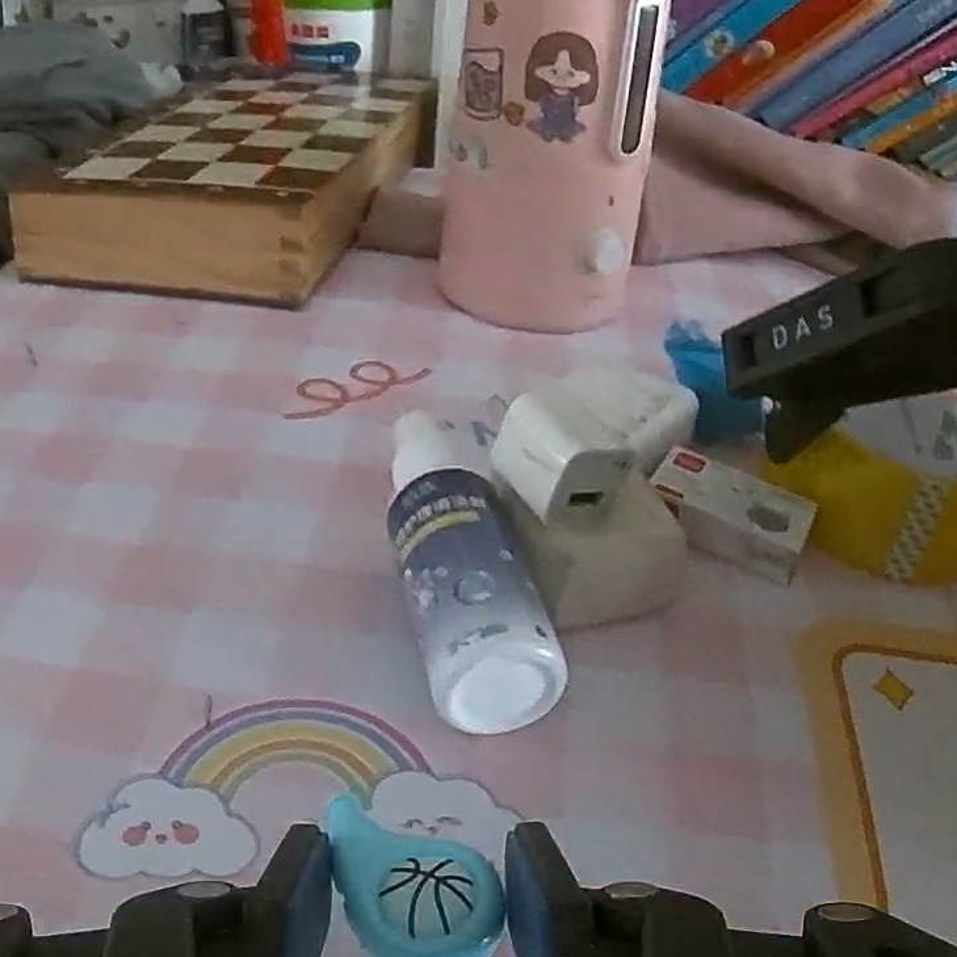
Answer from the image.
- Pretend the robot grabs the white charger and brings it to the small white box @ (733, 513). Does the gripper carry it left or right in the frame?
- Right.
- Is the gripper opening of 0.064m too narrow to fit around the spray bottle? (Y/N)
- N.
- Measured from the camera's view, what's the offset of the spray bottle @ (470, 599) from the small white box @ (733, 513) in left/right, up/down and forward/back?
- Left: 0.086m; down: 0.028m; back: 0.061m.
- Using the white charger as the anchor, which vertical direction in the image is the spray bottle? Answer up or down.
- Down.
